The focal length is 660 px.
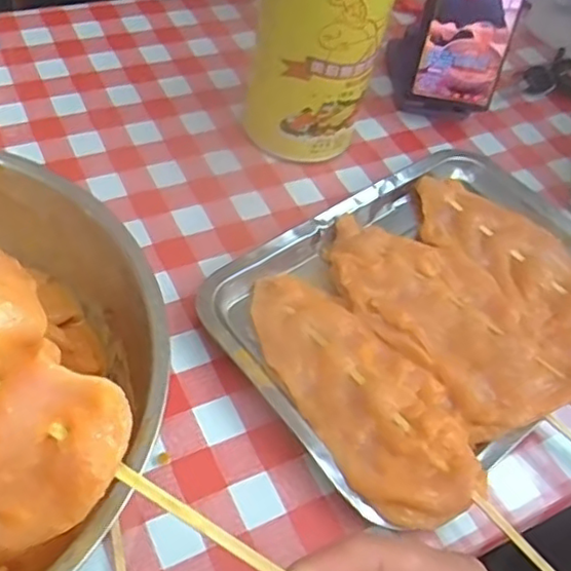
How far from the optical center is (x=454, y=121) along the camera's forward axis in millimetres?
603

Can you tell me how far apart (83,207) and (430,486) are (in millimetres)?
243

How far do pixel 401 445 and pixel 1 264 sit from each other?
25.0 cm

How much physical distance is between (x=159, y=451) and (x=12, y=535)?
158 millimetres

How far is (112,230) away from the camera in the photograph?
13.96 inches

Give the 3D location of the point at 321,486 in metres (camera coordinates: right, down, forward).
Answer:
(0.020, 0.116, 0.386)

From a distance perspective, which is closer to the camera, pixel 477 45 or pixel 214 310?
pixel 214 310

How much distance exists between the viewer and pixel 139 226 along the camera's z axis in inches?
18.82

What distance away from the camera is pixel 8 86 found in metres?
0.544

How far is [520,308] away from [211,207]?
9.23 inches

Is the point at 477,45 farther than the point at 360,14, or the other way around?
the point at 477,45

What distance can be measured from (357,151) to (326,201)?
6.9 cm

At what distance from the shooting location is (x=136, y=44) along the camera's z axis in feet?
2.024

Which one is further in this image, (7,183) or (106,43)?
(106,43)

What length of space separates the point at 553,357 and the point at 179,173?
0.303 metres

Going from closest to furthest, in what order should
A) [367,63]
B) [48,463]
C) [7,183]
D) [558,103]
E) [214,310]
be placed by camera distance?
[48,463]
[7,183]
[214,310]
[367,63]
[558,103]

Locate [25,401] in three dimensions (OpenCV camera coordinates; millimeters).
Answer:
(-81, 36, 201)

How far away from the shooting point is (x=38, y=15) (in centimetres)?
61.9

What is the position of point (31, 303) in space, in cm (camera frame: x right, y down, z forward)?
(-8.6, 0.6, 21.9)

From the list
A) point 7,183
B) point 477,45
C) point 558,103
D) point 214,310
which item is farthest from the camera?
point 558,103

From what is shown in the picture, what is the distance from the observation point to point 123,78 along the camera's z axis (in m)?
0.581

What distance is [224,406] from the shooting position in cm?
40.6

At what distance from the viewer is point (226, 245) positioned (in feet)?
1.606
